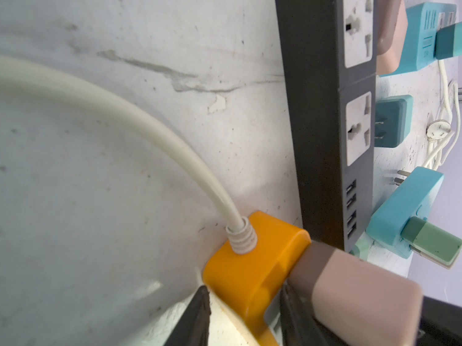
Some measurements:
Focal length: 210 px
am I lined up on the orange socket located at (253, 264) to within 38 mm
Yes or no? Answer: yes
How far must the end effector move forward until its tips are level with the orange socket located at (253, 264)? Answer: 0.6 cm
